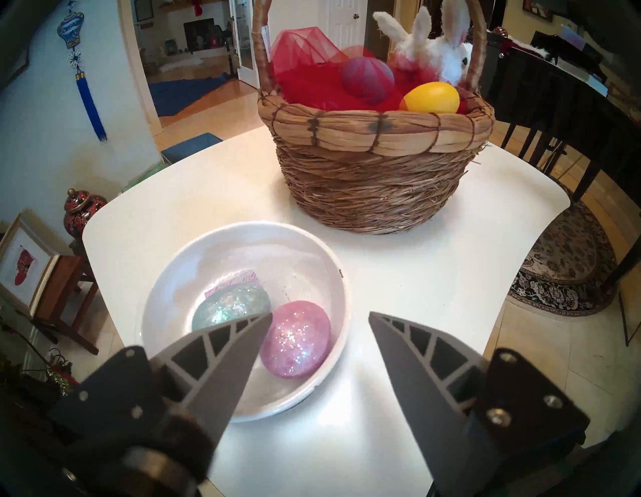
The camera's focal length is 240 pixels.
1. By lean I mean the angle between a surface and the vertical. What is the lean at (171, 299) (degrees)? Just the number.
13
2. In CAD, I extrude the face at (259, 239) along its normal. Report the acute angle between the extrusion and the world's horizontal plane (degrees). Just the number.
18
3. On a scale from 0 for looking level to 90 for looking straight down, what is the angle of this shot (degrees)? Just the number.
49
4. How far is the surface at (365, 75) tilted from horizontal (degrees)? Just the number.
65
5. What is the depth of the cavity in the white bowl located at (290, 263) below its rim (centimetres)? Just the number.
4
